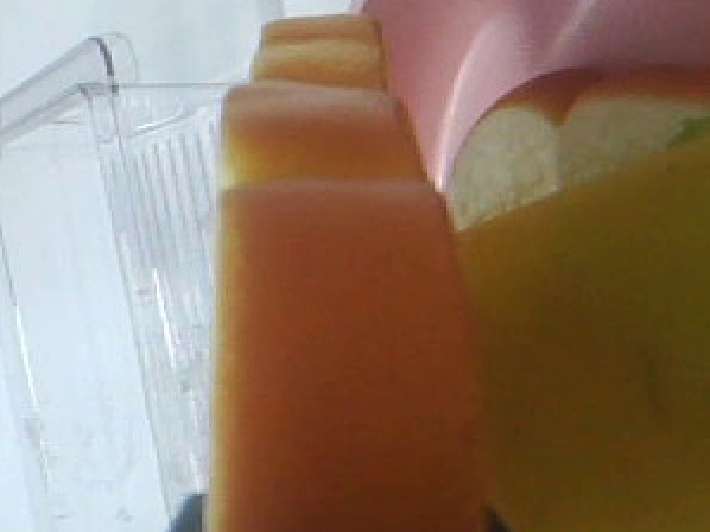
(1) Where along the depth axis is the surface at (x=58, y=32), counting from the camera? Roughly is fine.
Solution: 439 millimetres
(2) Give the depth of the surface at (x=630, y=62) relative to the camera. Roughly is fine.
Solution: 201 millimetres
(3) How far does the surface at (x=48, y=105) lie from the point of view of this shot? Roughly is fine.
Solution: 310 millimetres
